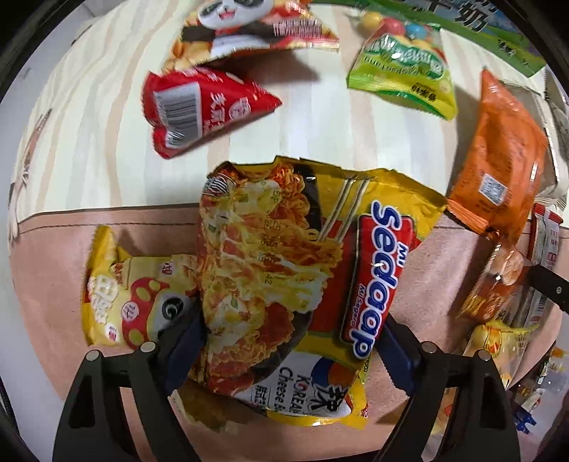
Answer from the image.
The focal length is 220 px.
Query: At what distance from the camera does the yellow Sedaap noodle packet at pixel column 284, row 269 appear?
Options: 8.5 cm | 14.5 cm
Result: 8.5 cm
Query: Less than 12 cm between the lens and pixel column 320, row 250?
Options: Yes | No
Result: Yes
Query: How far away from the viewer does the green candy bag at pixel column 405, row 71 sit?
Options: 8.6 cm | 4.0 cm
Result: 8.6 cm
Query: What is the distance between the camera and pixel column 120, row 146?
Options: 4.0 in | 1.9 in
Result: 4.0 in
